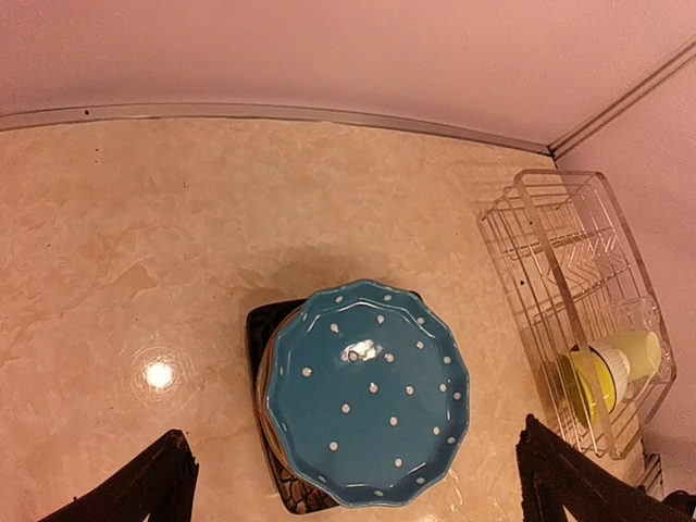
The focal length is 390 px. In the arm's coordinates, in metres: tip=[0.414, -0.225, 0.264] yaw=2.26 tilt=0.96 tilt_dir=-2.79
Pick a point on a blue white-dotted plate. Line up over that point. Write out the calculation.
Blue white-dotted plate: at (368, 388)
Spot straight below the gripper: (229, 431)
Offset right in the image ≈ 0.108 m
Offset up in the image ≈ 0.040 m
Image right, in the arm's axes = (cos(yaw), sin(yaw)) = (cos(2.26), sin(2.26)) = (-0.636, 0.772)
Image up, in the arm's axes = (-sin(yaw), cos(yaw)) = (-0.772, -0.636)
Move = offset right * image right + offset up * image up = 0.108 * (-0.636, 0.772) + 0.040 * (-0.772, -0.636) = (-0.100, 0.058) m
New position = tip + move = (0.414, -0.225) + (-0.100, 0.058) = (0.314, -0.167) m
Length of the move = sqrt((-0.100)^2 + 0.058^2) = 0.116 m
Already lined up (within 0.02 m)? 0.116 >= 0.02, so no
